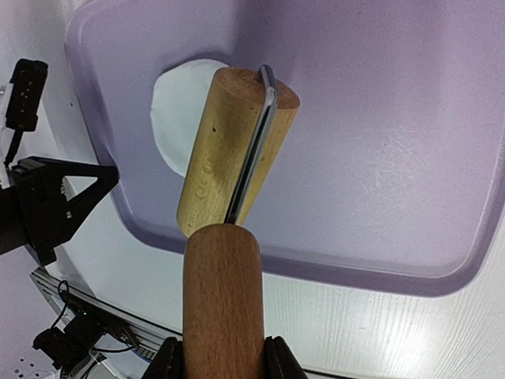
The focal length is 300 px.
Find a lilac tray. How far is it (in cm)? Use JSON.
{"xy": [382, 196], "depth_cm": 17.0}
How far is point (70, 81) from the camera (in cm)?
23.4
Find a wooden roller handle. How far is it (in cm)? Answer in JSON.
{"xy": [223, 287], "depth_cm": 8.6}
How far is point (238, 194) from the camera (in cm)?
11.4
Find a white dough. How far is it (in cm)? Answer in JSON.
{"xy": [181, 88], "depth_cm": 19.1}
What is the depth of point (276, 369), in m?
0.07
